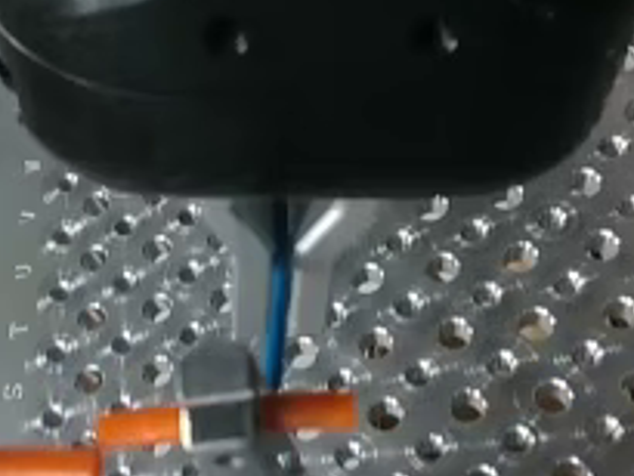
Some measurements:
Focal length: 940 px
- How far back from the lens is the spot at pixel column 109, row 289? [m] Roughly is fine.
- 0.27 m
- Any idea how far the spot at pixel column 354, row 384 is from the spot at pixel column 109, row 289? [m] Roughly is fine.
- 0.08 m
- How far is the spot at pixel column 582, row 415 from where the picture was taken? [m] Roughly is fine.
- 0.23 m
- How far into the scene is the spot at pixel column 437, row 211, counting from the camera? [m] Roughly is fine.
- 0.27 m
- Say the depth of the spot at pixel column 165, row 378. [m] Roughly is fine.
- 0.26 m
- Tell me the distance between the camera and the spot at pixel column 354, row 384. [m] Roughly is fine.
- 0.25 m
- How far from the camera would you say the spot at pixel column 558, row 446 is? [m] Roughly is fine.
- 0.23 m
